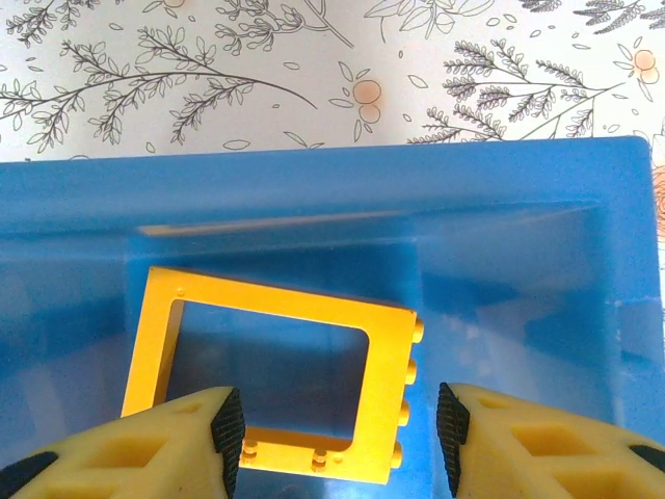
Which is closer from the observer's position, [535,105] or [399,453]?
[399,453]

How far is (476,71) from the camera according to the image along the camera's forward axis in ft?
0.617

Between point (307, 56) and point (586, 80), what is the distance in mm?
134

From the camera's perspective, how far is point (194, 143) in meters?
0.176

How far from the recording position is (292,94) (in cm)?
18.0

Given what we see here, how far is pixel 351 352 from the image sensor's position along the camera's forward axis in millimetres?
170

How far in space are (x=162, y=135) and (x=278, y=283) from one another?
81mm

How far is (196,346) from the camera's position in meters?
0.165

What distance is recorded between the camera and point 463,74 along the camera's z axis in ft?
0.615

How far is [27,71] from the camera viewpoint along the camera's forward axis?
0.557 feet

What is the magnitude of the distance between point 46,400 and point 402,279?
157 millimetres

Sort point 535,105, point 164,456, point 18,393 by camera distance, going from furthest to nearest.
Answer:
1. point 535,105
2. point 18,393
3. point 164,456

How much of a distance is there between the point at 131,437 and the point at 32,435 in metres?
0.138

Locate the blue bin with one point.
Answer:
(520, 270)

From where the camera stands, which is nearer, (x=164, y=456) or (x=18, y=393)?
(x=164, y=456)

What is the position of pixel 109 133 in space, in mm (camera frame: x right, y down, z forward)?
(-97, -50, 172)

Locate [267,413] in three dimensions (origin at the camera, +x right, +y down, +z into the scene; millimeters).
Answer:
(-28, 68, 167)

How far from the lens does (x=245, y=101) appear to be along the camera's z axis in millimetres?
178
